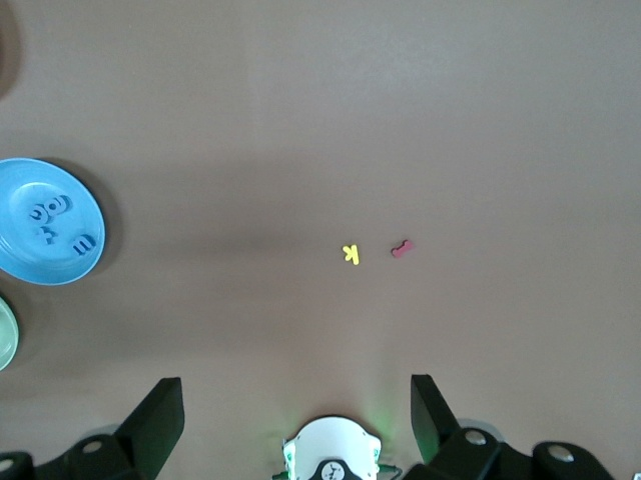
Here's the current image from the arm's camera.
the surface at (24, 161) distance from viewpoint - 54.8cm
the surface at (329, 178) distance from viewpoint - 58.7cm
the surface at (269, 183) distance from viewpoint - 58.8cm
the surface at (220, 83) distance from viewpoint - 53.9cm
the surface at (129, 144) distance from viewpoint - 56.4cm
